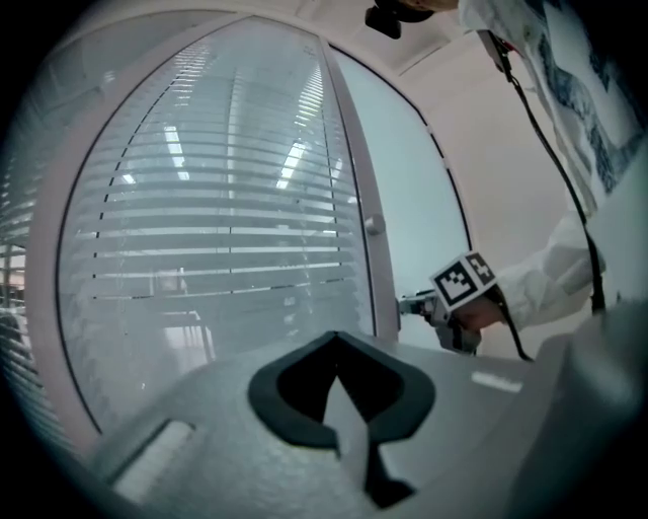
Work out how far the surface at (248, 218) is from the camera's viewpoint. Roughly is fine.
The depth at the surface at (248, 218) is 14 cm.
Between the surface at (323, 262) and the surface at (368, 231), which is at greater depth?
From the camera's viewpoint, the farther of the surface at (323, 262) and the surface at (368, 231) is the surface at (368, 231).
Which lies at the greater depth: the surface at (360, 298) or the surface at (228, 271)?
Comparing the surface at (360, 298) with the surface at (228, 271), the object at greater depth is the surface at (360, 298).
